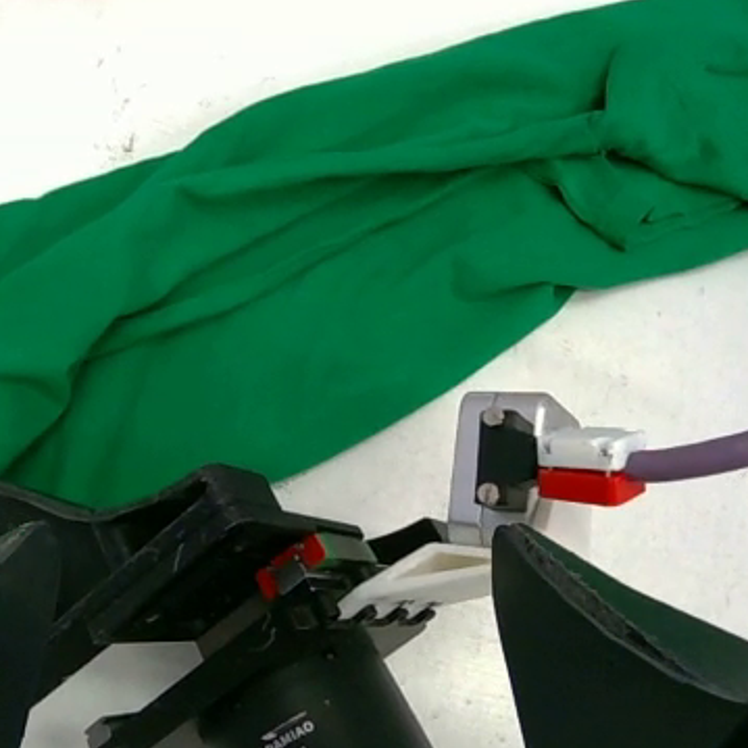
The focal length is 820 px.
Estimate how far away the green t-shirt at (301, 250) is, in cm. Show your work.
Actual size ≈ 16.0 cm
Edges: (252, 109), (367, 434)
Size in the image = √((367 - 252)² + (434 - 109)²) = 345 px
Distance = focal length × actual size / size in the image = 820 × 16.0 / 345 = 38.0 cm
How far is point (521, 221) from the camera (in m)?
0.433
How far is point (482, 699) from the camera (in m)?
0.369
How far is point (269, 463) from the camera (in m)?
0.356
